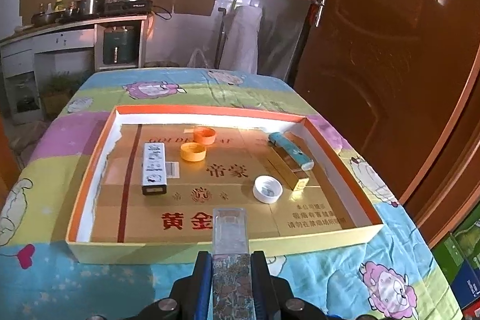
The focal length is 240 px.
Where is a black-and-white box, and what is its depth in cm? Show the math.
Pixel: (154, 173)
Endpoints: (141, 169), (166, 169)
Size in pixels = 166 - 141 = 25 px
True size ≈ 2.6 cm
Depth = focal length · true size / size in pixels = 240 · 2.6 / 25 = 25.0 cm
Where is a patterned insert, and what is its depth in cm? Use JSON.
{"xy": [232, 275], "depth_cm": 11.6}
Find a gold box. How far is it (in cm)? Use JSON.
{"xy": [290, 171], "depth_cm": 27.5}
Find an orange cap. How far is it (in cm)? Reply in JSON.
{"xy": [204, 136], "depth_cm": 32.5}
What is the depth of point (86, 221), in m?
0.186
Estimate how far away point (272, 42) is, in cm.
144.5
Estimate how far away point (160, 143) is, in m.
0.301
